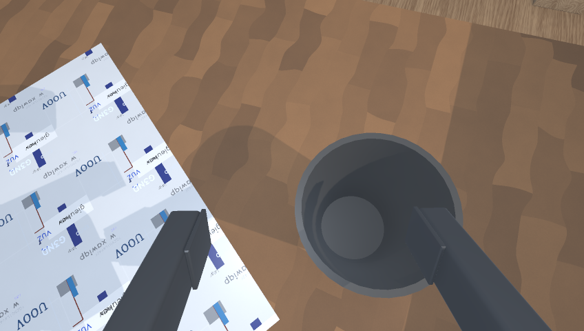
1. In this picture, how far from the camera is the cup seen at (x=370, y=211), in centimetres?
approx. 20.1 centimetres
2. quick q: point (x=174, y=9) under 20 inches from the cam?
yes
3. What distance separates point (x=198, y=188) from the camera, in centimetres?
approx. 22.0 centimetres
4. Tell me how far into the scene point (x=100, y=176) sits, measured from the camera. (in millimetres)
approx. 230 millimetres
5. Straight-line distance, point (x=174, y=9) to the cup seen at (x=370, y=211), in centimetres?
approx. 26.7 centimetres
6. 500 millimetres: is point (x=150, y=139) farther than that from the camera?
no
